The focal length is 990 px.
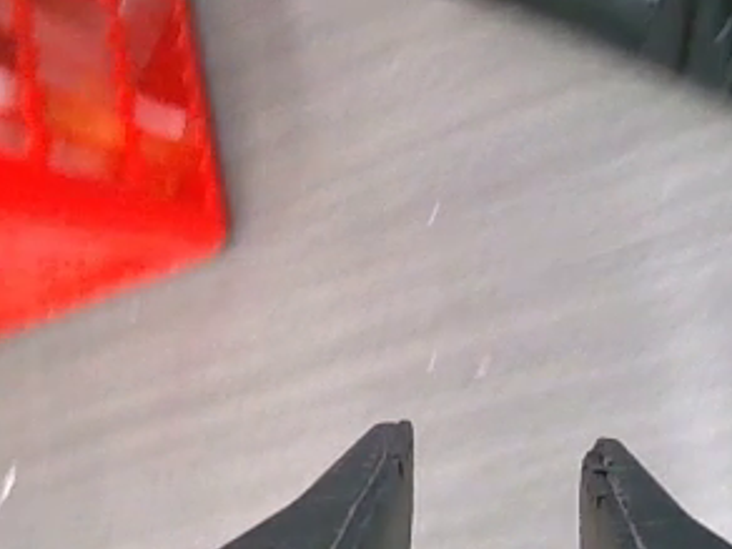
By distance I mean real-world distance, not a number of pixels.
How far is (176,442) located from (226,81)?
0.159 meters

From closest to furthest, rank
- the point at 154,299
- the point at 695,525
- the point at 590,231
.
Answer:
the point at 695,525 < the point at 590,231 < the point at 154,299

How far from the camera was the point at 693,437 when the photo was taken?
32.1 centimetres

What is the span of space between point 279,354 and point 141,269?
2.74 inches

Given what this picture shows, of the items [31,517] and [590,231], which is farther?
[31,517]

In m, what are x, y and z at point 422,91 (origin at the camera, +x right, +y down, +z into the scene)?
(0.023, -0.072, 0.397)

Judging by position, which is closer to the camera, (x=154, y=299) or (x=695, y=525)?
(x=695, y=525)

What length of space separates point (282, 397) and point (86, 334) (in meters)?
0.113

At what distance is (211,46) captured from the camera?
1.497 feet

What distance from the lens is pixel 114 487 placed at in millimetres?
452

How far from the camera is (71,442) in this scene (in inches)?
18.45

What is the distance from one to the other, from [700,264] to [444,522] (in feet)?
0.443

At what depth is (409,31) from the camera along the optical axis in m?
0.403

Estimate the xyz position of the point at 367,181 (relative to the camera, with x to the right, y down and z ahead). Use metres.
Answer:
(0.002, -0.037, 0.404)

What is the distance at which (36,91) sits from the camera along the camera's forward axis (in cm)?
34.9

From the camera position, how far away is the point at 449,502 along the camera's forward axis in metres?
0.366

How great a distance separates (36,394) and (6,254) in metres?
0.134

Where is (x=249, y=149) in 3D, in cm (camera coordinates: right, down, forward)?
(-4.8, -5.3, 43.7)

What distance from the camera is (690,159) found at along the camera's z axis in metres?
0.335

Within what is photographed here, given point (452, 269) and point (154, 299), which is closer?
point (452, 269)

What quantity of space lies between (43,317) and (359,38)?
199 mm

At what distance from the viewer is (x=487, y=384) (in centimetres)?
36.4

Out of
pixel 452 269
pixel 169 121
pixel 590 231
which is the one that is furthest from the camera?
pixel 169 121
